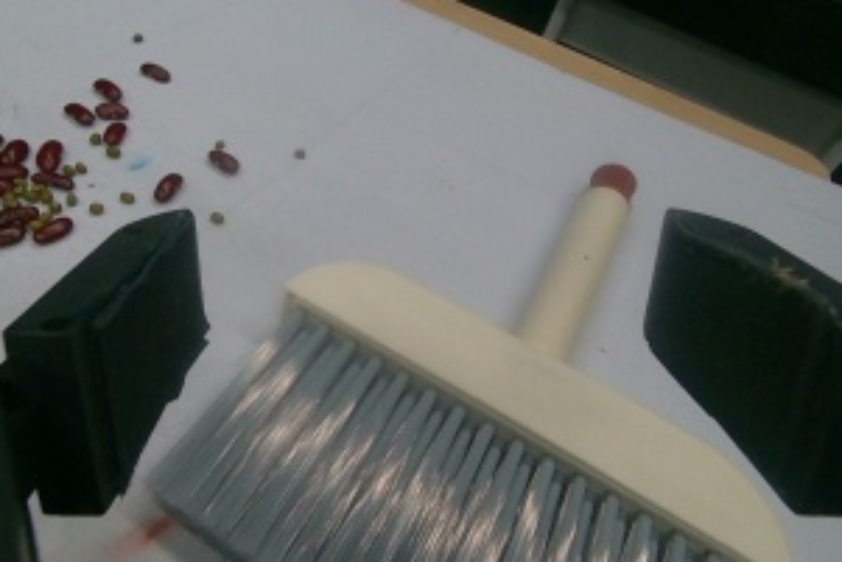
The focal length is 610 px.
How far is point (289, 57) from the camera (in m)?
0.350
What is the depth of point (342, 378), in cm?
19.4
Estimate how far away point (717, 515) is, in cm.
16.9
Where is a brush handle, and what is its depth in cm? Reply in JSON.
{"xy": [558, 311], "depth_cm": 23.4}
